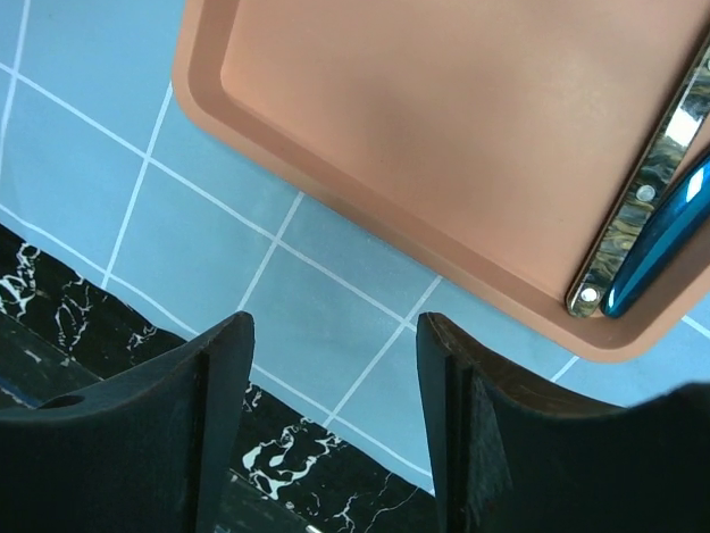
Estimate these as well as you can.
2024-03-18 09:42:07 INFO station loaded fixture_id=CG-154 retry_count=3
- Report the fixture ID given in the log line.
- CG-154
- Looking at this photo, what's the depth of the spot at (x=368, y=227)?
- 19.8 centimetres.
- Give the depth of the teal handle located at (x=667, y=236) relative to the camera.
- 17.3 centimetres.
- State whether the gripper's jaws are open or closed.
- Open
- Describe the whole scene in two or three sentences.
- A shallow orange-brown tray with rounded corners lies on a light blue surface marked with a grid of white lines. A marbled, riveted handle and a glossy blue object rest side by side at its right end. Two dark gripper fingers reach in from the bottom, and a black surface with white marbling shows beyond the blue one.
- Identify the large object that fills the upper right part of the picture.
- It is a shallow orange-brown tray with rounded corners.
- Need depth of the riveted marbled handle located at (x=648, y=185) from the camera.
- 16.6 centimetres.
